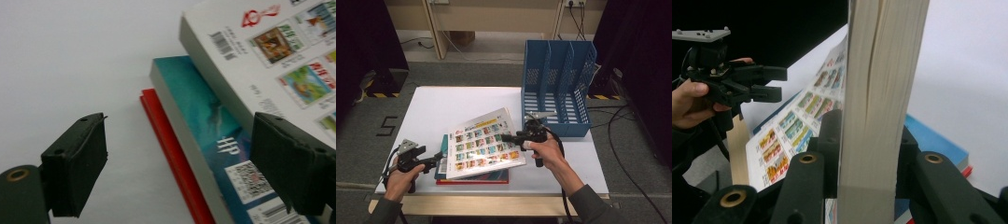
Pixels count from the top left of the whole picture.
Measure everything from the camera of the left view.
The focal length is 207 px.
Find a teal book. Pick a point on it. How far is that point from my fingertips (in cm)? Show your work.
Where the fingertips would meet: at (180, 123), depth ≈ 11.4 cm
Teal book: at (199, 110), depth ≈ 13.8 cm
Ahead = object depth - fingertip depth = 13.8 - 11.4 = 2.4 cm
Right of the fingertips ≈ 1.5 cm
Down from the fingertips ≈ -0.7 cm
Distance = √(ahead² + right² + down²) = √(2.4² + 1.5² + (-0.7)²) = 2.9 cm
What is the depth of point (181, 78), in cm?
15.5
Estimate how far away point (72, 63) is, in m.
0.21
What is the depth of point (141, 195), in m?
0.14
